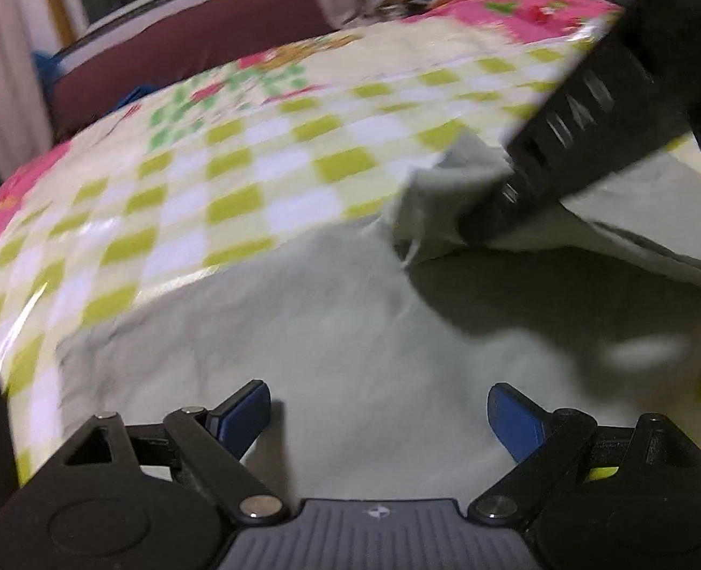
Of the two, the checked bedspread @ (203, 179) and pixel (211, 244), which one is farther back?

checked bedspread @ (203, 179)

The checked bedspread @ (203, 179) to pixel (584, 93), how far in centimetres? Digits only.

41.4

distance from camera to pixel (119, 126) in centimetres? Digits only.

80.4

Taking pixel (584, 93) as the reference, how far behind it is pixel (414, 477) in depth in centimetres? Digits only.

7.6

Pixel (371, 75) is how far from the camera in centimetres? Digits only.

58.9

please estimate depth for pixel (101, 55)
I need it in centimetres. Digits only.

155.6

